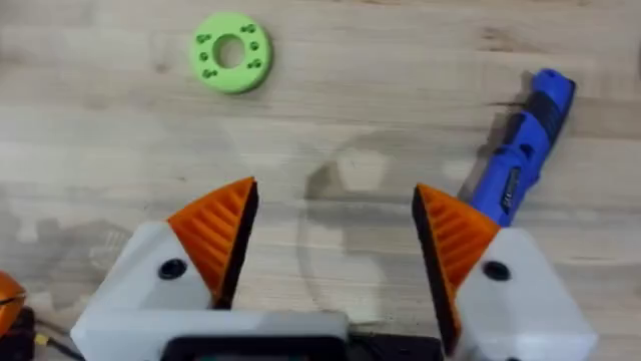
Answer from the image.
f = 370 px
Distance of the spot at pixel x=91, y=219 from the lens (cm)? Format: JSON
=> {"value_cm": 44.1}
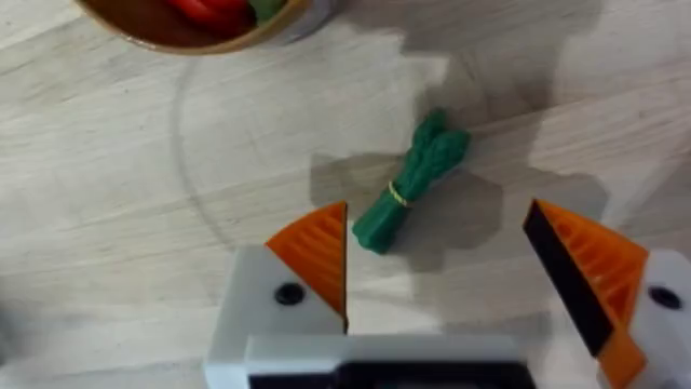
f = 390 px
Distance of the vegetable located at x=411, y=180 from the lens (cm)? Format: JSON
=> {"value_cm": 23.7}
